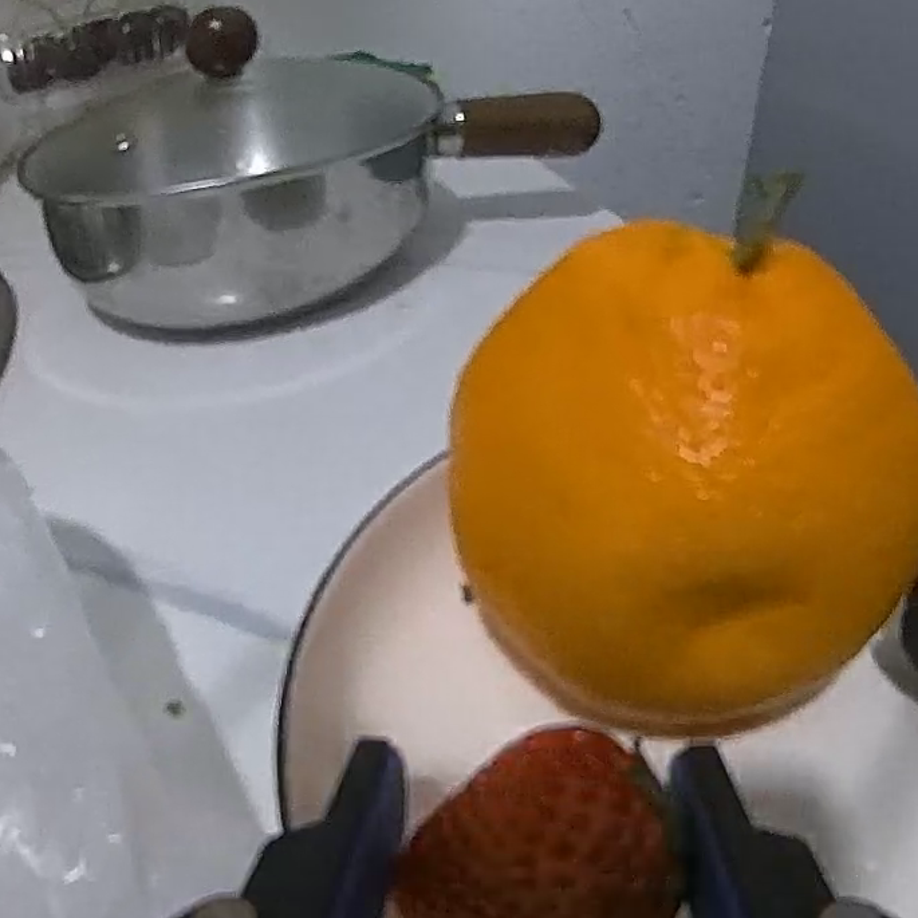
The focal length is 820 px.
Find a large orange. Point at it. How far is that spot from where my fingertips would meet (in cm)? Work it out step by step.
Where the fingertips would meet: pixel (530, 776), depth ≈ 13.1 cm
Large orange: pixel (689, 472), depth ≈ 11.5 cm
Forward = object depth - fingertip depth = 11.5 - 13.1 = -1.6 cm
Right of the fingertips ≈ 2.3 cm
Down from the fingertips ≈ -4.8 cm
Total distance = √(forward² + right² + down²) = √((-1.6)² + 2.3² + (-4.8)²) = 5.6 cm
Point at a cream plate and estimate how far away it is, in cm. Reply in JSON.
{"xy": [350, 662], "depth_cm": 15.5}
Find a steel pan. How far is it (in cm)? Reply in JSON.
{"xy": [229, 220], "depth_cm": 23.1}
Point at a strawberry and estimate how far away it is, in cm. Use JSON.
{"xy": [544, 848], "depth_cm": 9.8}
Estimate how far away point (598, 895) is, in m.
0.097
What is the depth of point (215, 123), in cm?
26.3
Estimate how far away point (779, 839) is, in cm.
9.3
